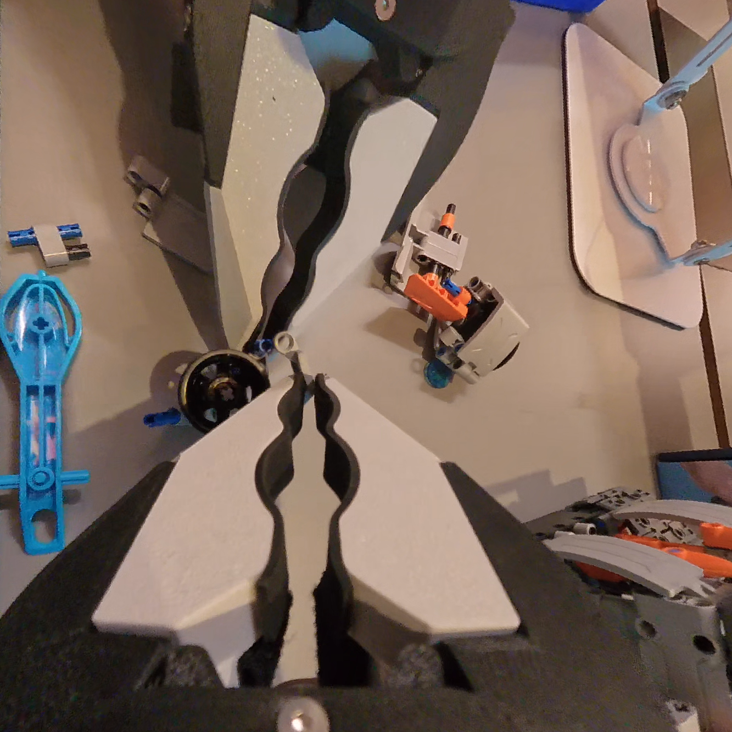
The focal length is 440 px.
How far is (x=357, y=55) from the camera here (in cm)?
15.1

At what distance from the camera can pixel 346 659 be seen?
18.3 cm

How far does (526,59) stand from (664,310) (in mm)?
217

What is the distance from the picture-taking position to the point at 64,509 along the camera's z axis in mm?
140

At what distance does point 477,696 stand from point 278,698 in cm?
2.4

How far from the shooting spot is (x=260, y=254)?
0.146 meters

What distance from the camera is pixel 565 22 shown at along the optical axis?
0.409 meters

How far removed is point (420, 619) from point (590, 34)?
19.31 inches

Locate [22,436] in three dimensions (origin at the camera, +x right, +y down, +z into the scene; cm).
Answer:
(-11.3, 2.3, 12.9)

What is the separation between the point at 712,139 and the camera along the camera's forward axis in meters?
0.520

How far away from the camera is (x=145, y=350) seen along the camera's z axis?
6.70 inches

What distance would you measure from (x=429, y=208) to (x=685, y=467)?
9.93 inches

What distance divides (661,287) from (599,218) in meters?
0.084

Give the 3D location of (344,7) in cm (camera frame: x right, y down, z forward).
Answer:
(-0.8, -9.2, 12.9)

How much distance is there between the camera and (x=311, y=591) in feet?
0.602

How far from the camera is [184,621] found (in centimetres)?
5.6

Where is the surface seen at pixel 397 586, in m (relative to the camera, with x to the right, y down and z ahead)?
(0.004, 0.035, 0.067)

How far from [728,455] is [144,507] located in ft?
1.201
